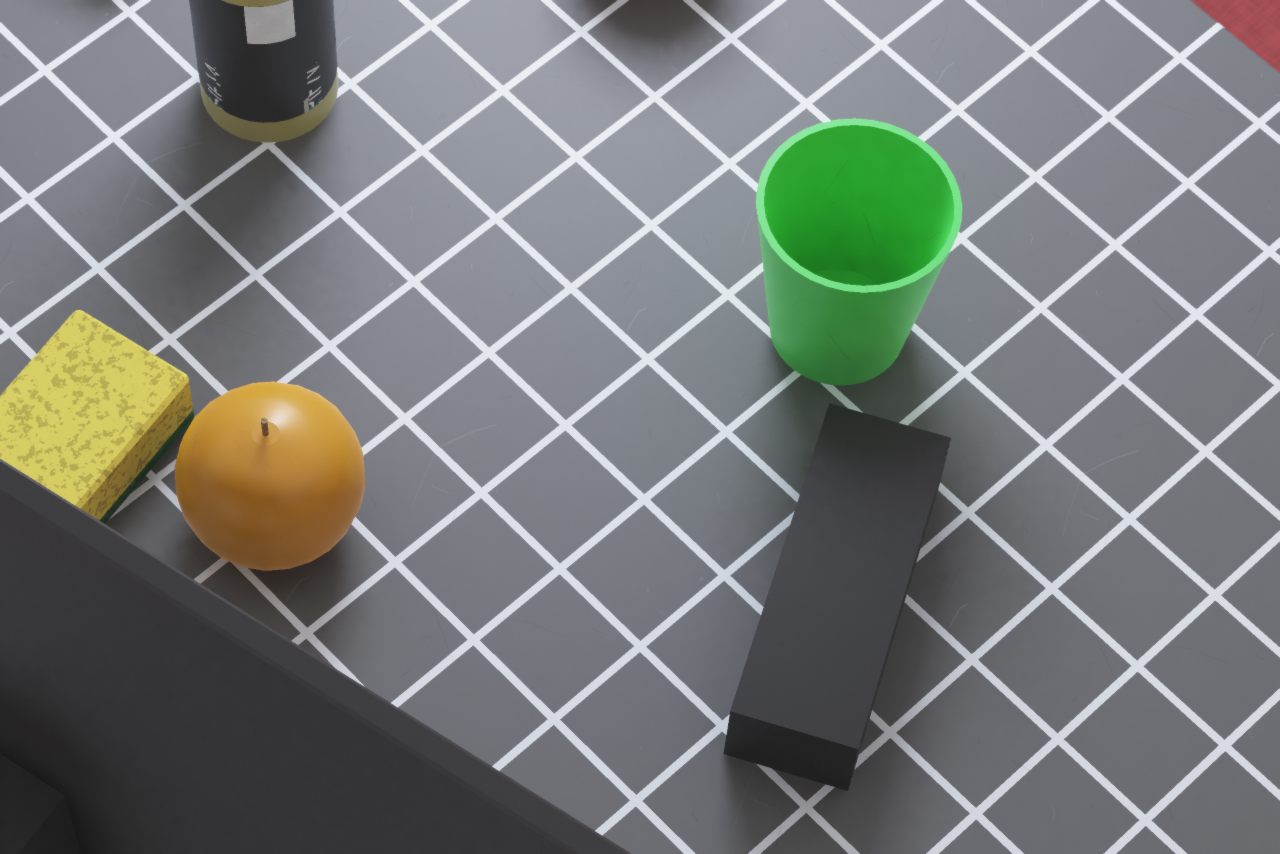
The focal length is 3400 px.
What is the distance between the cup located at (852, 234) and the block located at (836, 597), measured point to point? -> Around 0.17 metres
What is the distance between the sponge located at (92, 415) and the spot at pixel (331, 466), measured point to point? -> Around 0.11 metres
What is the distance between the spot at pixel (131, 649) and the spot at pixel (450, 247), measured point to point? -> Around 0.58 metres
